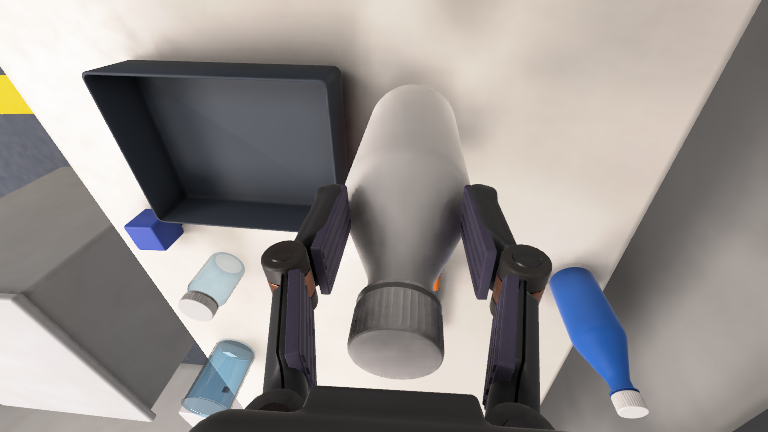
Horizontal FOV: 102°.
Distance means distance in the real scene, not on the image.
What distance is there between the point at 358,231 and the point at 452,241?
4.2 cm

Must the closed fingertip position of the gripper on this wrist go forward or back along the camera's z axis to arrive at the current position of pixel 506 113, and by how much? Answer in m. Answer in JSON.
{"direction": "forward", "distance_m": 0.197}

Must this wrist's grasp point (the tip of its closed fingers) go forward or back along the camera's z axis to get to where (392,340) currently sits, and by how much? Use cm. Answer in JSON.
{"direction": "back", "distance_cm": 3.9}

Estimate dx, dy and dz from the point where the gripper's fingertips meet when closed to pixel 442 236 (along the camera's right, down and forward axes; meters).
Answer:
(0.016, 0.006, -0.004)

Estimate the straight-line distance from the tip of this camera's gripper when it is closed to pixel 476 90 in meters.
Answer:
0.245

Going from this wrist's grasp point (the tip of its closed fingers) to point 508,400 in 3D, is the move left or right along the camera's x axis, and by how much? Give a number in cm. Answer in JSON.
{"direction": "right", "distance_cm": 2.0}

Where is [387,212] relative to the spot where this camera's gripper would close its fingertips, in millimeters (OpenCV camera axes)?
(-7, -5, -4)

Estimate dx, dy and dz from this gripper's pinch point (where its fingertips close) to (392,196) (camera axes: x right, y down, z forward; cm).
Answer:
(-0.5, -1.1, -0.1)

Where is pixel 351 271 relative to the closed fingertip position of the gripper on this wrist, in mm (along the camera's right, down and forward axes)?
(-61, 86, 370)

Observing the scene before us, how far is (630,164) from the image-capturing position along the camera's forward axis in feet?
1.153

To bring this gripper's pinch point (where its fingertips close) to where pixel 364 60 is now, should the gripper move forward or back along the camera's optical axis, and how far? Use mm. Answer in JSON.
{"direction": "forward", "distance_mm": 182}

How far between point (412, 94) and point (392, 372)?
17.5cm

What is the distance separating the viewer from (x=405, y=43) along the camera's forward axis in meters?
0.305

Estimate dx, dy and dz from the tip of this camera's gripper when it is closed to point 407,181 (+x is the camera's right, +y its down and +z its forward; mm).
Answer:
(2, -18, 2)

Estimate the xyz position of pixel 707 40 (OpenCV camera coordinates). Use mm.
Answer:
(285, -155, 278)

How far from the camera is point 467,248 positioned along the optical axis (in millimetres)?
131

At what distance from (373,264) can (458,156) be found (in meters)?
0.079

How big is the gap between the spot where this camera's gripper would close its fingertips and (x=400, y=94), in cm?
12.2

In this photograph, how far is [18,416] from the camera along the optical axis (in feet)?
8.421

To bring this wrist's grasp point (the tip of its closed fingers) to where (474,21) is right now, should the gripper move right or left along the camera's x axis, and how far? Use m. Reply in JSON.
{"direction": "right", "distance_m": 0.074}
